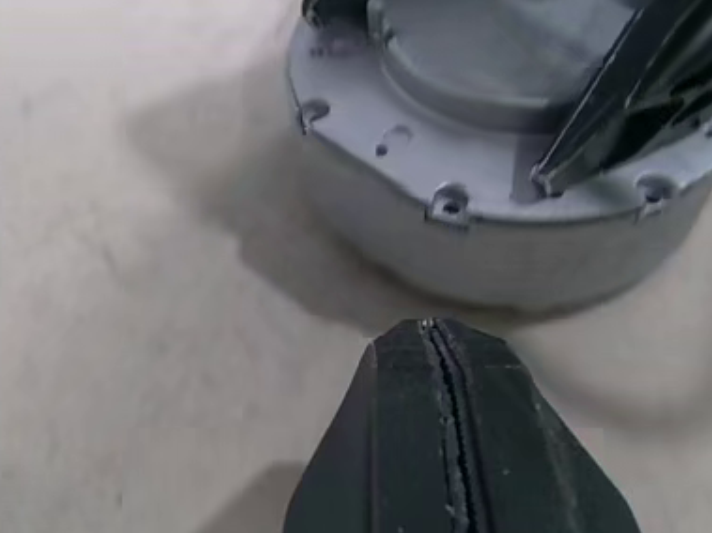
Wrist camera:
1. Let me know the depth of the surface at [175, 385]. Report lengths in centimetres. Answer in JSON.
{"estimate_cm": 14.5}
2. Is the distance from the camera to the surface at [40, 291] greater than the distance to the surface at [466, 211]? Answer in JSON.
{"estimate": true}
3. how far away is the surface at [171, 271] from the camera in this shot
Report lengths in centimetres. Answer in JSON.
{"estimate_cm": 16.2}
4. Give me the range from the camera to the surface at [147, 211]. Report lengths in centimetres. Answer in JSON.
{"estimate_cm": 17.4}
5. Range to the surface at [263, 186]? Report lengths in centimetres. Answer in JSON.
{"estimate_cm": 17.7}
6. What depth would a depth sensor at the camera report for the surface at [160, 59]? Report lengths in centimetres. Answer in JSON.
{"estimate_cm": 21.1}
